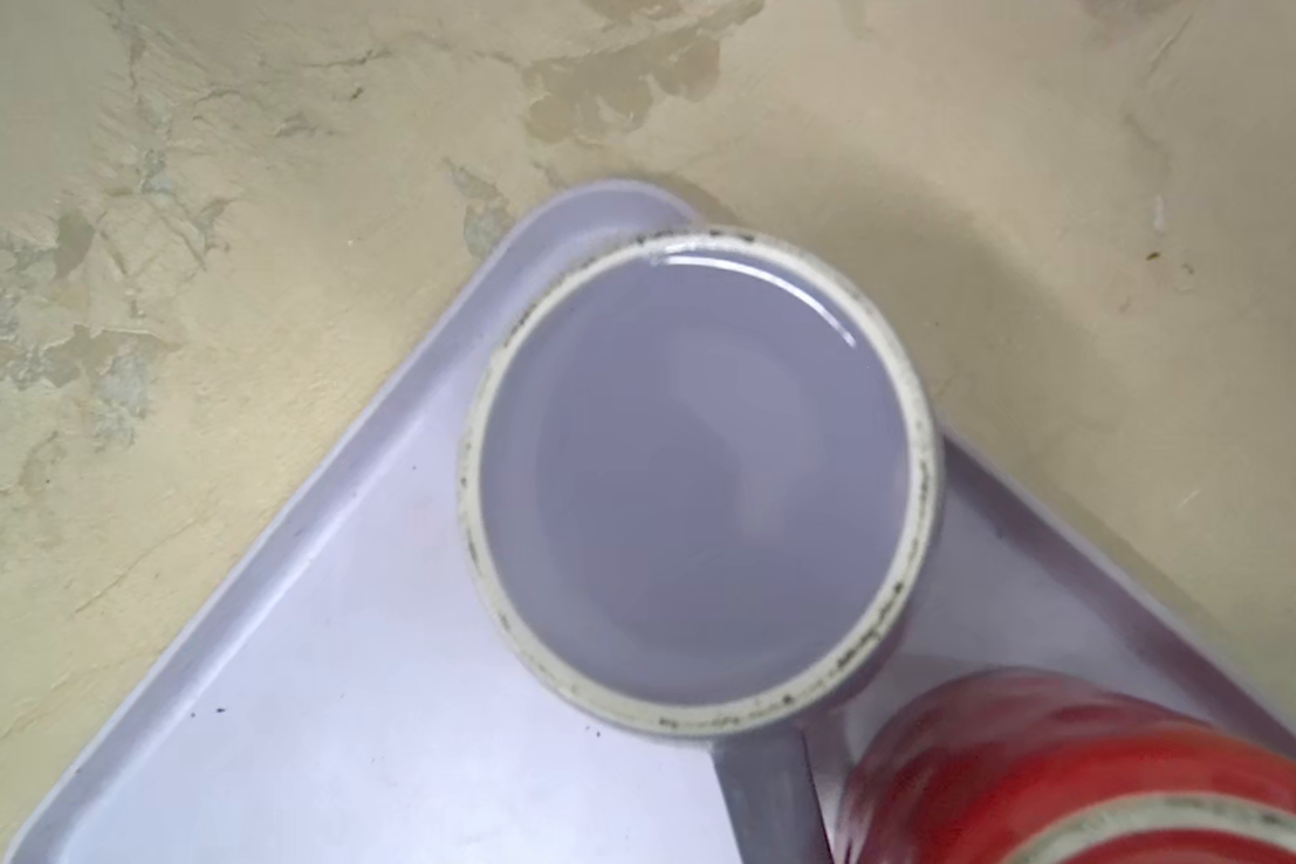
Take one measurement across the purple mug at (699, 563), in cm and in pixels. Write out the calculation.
True size: about 6.9 cm
Opposite edges: (459, 498), (903, 619)
Apparent size = sqrt((903 - 459)^2 + (619 - 498)^2) = 460 px
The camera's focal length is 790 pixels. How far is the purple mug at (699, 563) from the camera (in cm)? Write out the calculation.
Depth = focal length * true size / apparent size = 790 * 6.9 / 460 = 11.8 cm
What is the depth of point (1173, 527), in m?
0.19
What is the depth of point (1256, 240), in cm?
19.4
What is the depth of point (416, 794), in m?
0.21
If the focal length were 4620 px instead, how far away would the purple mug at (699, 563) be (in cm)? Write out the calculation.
Depth = focal length * true size / apparent size = 4620 * 6.9 / 460 = 69.3 cm
